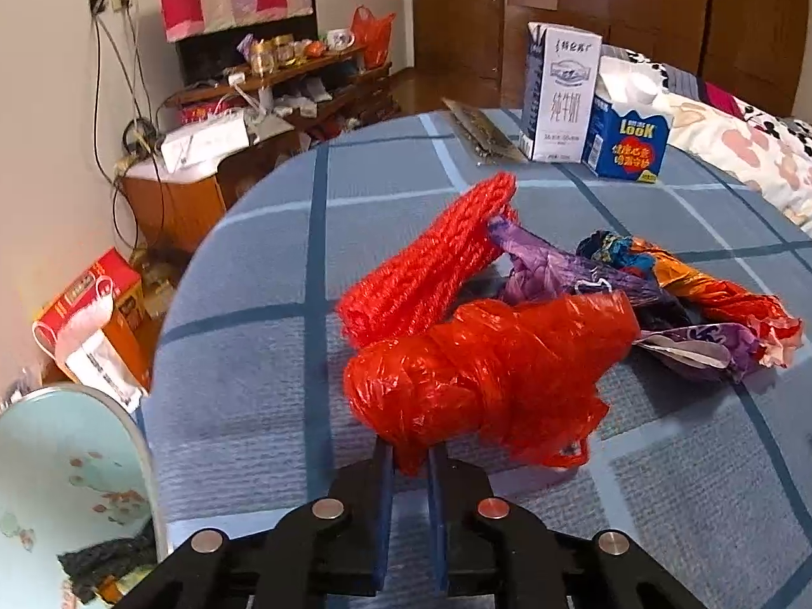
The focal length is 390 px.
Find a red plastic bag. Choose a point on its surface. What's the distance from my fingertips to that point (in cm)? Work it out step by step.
Where the fingertips would meet: at (408, 440), depth ≈ 13.1 cm
Red plastic bag: at (512, 374), depth ≈ 10.1 cm
Forward = object depth − fingertip depth = 10.1 − 13.1 = -3.0 cm
Right of the fingertips ≈ 2.8 cm
Down from the fingertips ≈ -2.5 cm
Straight-line distance = √(forward² + right² + down²) = √((-3.0)² + 2.8² + (-2.5)²) = 4.8 cm
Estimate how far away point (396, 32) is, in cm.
288.0
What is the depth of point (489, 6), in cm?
257.2
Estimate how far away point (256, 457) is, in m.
0.137
